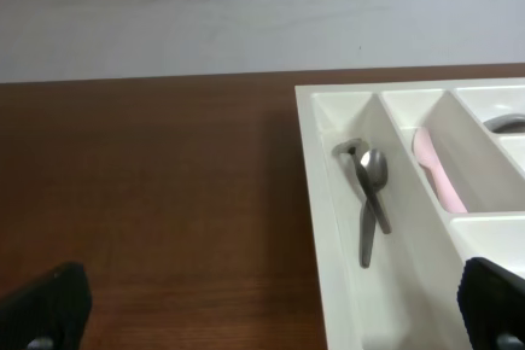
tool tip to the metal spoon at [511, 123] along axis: 0.340 meters
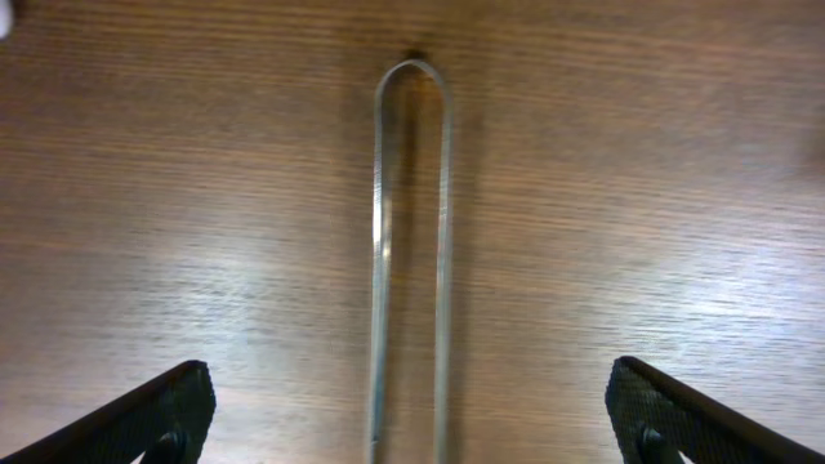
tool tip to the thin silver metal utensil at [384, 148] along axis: 0.072 meters
